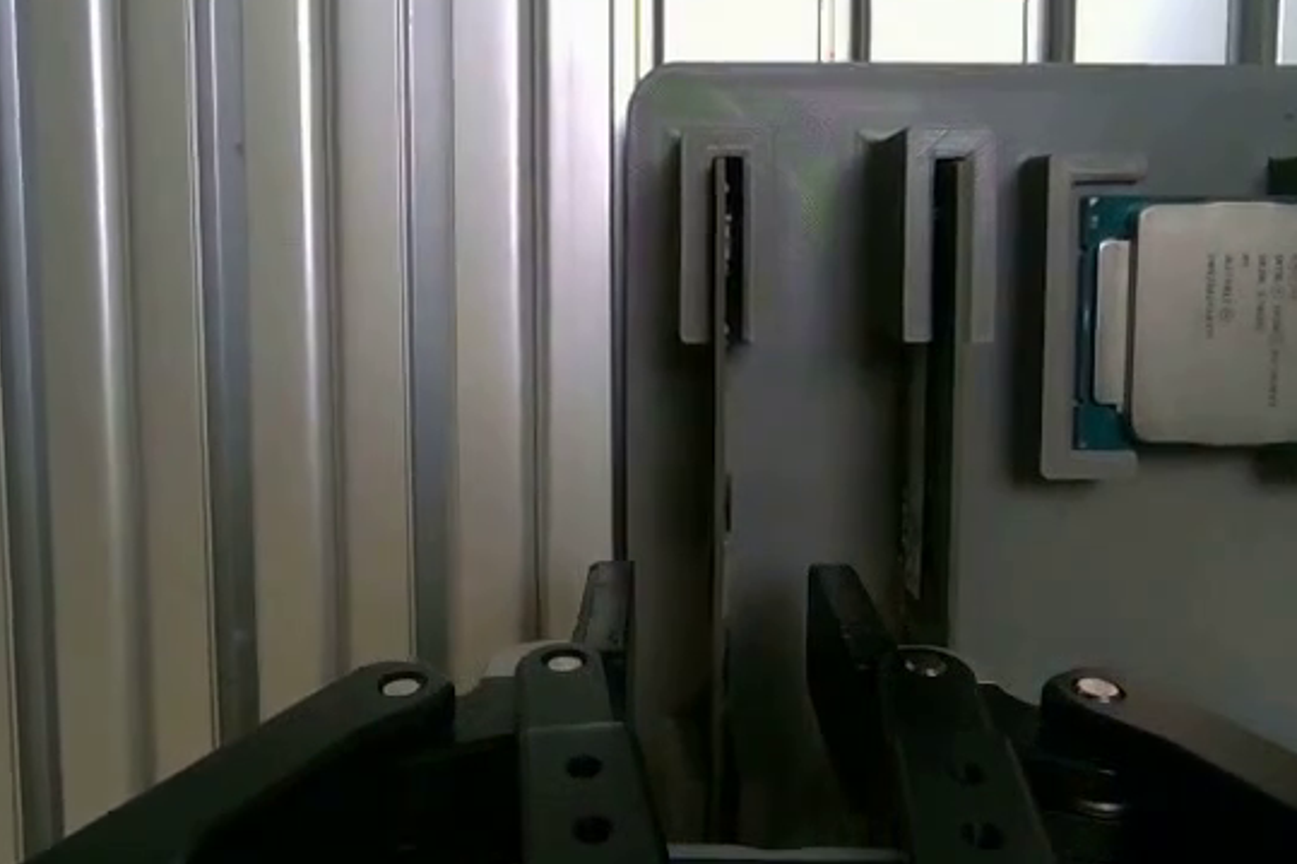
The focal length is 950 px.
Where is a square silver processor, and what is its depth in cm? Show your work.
Position in the image: (1238, 311)
Edges: (1235, 442), (1243, 202)
Apparent span = √((1243 - 1235)² + (442 - 202)²) = 240 px
True span ≈ 4.2 cm
Distance = focal length · true span / apparent span = 950 · 4.2 / 240 = 16.6 cm
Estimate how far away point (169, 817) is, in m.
0.078
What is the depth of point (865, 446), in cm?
17.8
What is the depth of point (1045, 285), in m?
0.166
